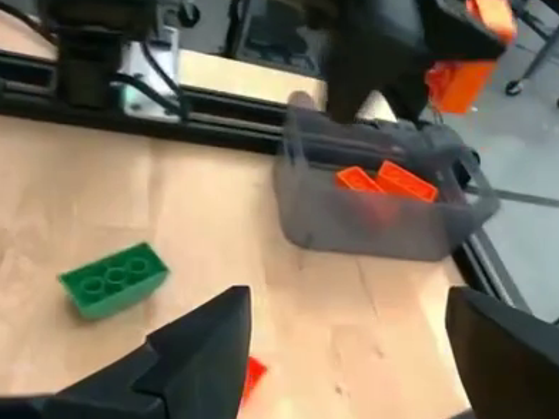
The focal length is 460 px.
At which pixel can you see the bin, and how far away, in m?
(381,195), 0.376 m

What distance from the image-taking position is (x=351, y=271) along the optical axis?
0.414m

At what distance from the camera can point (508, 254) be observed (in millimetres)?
1953

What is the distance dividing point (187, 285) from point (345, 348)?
132 millimetres

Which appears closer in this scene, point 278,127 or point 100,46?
point 100,46

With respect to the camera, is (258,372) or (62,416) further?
(258,372)

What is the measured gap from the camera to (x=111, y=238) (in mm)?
362

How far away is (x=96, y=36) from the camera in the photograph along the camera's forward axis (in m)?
0.385

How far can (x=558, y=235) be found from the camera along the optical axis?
2.190 m

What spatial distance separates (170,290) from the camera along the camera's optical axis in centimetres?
34.5

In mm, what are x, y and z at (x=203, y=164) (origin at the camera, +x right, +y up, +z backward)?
(-73, 43, -453)

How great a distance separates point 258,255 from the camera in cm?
39.4

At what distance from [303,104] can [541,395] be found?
39.9cm

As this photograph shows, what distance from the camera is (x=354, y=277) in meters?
0.410

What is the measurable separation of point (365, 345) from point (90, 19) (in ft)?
1.088

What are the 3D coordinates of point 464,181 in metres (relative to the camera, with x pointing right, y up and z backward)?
(0.201, 0.030, -0.488)

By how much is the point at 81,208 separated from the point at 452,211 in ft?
1.025

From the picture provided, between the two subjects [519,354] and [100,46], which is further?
[100,46]
